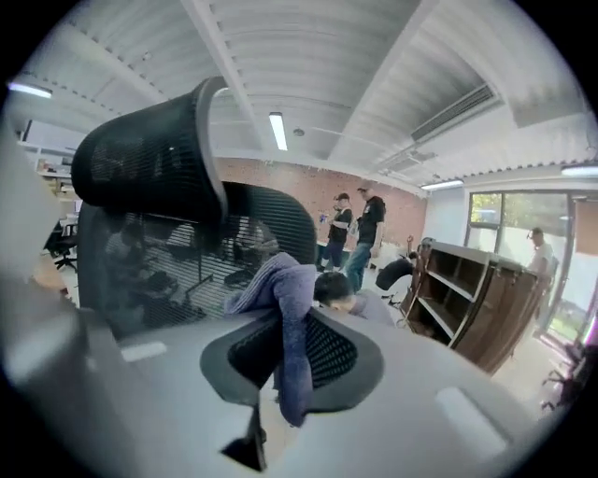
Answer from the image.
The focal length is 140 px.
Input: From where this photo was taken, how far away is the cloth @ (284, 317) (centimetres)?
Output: About 6.9 centimetres.
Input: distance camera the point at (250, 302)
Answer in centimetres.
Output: Maybe 7.1 centimetres.
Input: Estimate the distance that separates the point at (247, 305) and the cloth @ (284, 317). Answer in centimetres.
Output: Looks like 2.2 centimetres.
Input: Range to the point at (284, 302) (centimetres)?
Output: The camera is 6.9 centimetres from the point at (284, 302).
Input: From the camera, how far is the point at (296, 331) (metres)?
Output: 0.067 metres, roughly.
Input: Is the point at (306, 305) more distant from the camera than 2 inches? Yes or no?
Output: Yes.
